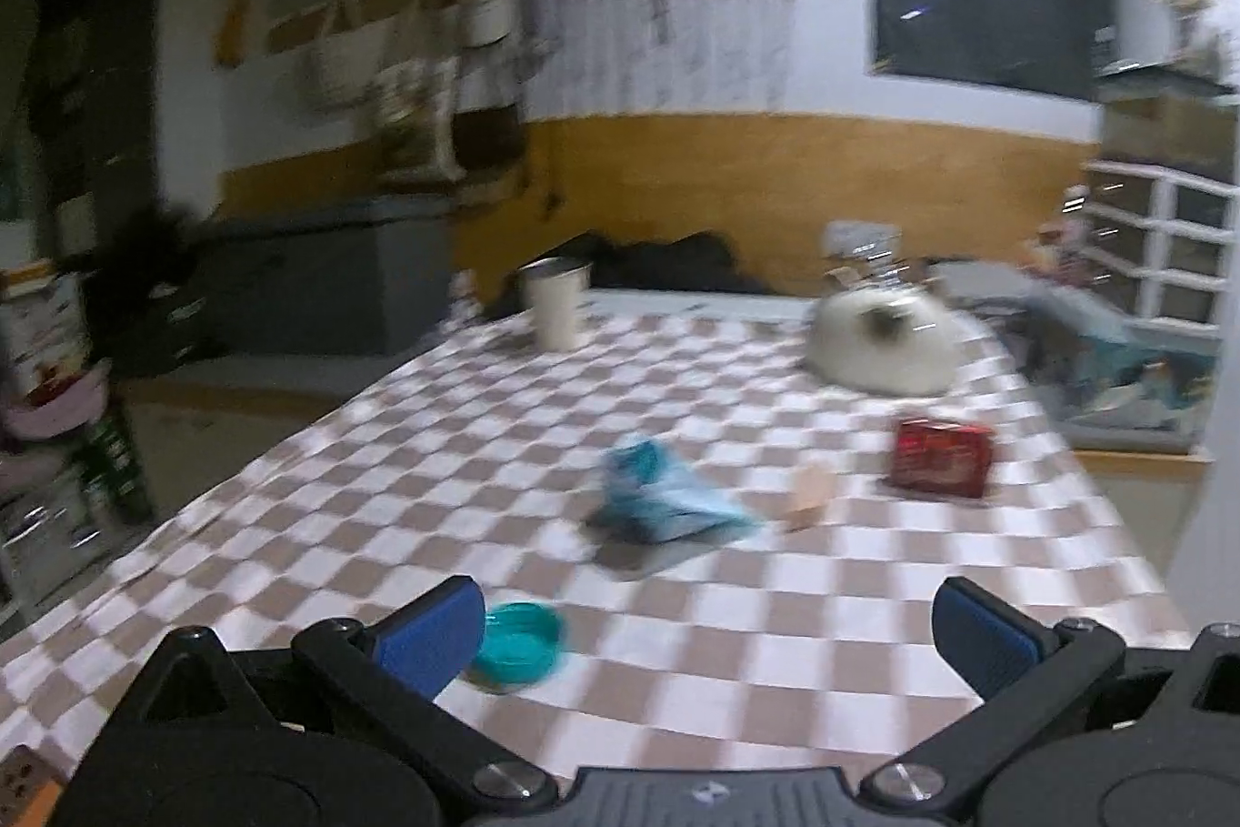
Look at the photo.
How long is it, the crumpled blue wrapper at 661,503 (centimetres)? 10.4
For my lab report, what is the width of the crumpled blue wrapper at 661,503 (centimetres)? 5.2
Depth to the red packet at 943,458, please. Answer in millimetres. 486
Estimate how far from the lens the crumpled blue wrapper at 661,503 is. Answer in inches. 15.9
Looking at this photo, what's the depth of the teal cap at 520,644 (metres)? 0.335
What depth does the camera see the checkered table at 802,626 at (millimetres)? 361
